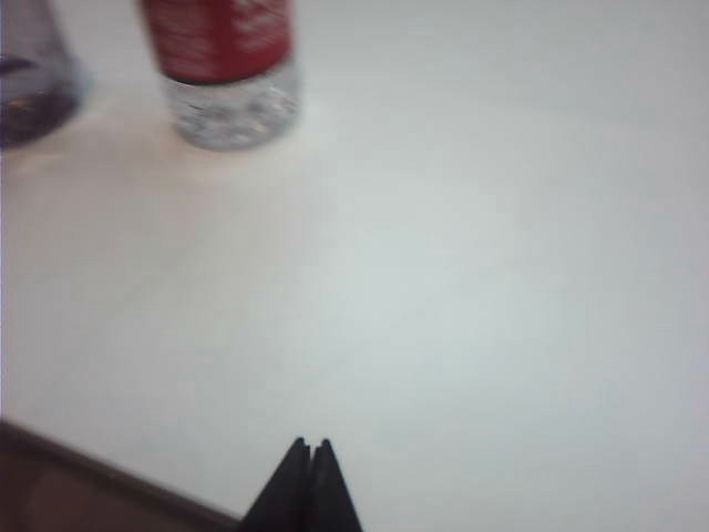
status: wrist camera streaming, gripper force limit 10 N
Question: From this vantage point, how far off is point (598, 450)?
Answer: 14.8 centimetres.

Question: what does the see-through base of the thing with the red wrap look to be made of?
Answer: It looks like clear plastic.

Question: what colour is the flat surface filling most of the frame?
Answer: The surface is white, with a slightly greyish tint.

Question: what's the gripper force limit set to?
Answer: 10 N

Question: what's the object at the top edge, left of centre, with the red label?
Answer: It looks like the lower part of a bottle.

